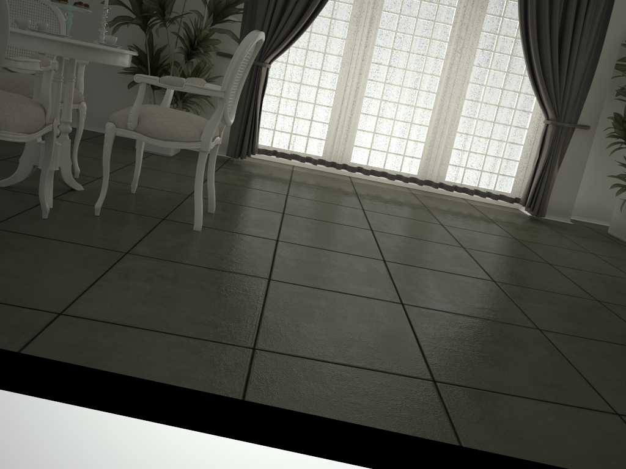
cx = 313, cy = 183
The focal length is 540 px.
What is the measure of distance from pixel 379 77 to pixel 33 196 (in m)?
3.31

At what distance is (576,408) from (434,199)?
3.53 meters

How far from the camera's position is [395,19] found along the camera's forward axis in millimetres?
5027

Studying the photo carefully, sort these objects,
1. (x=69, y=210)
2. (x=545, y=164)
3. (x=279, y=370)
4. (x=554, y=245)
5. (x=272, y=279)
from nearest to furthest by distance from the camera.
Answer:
(x=279, y=370), (x=272, y=279), (x=69, y=210), (x=554, y=245), (x=545, y=164)

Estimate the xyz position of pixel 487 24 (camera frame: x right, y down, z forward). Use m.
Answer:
(1.61, -1.47, 4.98)

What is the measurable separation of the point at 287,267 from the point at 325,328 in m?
0.59

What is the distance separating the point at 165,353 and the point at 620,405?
1.51m

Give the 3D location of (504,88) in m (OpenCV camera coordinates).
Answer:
(1.80, -0.89, 5.06)

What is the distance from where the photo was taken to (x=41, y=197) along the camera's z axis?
2.47m

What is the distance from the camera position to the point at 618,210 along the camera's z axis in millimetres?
5126

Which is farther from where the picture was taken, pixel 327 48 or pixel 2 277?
pixel 327 48

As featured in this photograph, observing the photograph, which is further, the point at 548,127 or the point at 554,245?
the point at 548,127

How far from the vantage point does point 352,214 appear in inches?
153

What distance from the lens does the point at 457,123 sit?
5215 mm

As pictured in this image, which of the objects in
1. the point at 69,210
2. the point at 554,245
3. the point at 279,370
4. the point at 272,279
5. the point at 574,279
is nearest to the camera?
the point at 279,370

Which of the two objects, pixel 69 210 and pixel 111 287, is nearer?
pixel 111 287

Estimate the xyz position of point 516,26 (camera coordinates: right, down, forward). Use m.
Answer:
(1.88, -1.45, 4.98)

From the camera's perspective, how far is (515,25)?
196 inches

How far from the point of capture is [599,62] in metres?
5.12

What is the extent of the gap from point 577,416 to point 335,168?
13.1 feet

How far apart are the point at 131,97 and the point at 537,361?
4.33 meters

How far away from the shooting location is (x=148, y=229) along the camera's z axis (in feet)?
8.70

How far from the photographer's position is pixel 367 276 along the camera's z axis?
260 centimetres
